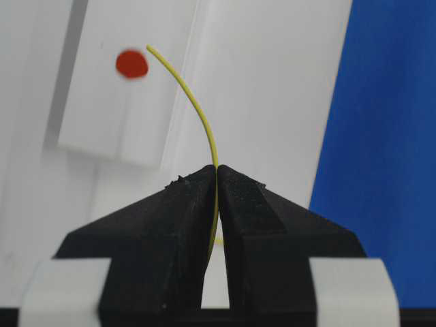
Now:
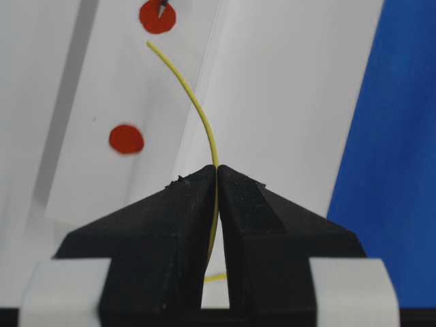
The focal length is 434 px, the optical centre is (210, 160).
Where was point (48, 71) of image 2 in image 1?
[56, 8]
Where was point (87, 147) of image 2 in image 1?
[95, 73]
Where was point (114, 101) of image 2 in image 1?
[119, 28]
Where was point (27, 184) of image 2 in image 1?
[41, 115]
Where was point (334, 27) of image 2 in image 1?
out of view
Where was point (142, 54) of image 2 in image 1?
out of view
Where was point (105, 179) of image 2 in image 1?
[114, 103]
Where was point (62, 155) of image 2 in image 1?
[72, 82]
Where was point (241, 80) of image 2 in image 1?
[238, 10]
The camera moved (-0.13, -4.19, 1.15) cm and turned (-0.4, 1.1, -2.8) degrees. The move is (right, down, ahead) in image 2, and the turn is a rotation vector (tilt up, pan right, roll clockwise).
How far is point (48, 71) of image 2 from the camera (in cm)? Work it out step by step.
Same point in image 1: (56, 8)
Lens distortion: small
Without the rotation = (56, 8) rotated by (0.4, -1.1, 2.8) degrees = (54, -4)
Disparity in y = -4 − 71 = -75 px
Pixels from centre = -4 − 160 = -164 px
Depth = (focal length × move down − pixels from centre × move ahead) / disparity = (434 × (-4.19) − (-164) × 1.15) / (-75) = (-1818.46 − (-188.6)) / (-75) = -1629.86 / (-75) = 21.7 cm
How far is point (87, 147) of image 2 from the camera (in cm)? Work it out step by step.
Same point in image 1: (95, 73)
Lens distortion: small
Without the rotation = (95, 73) rotated by (0.4, -1.1, 2.8) degrees = (90, 64)
Disparity in y = 64 − 147 = -83 px
Pixels from centre = 64 − 160 = -96 px
Depth = (focal length × move down − pixels from centre × move ahead) / disparity = (434 × (-4.19) − (-96) × 1.15) / (-83) = (-1818.46 − (-110.4)) / (-83) = -1708.06 / (-83) = 20.6 cm
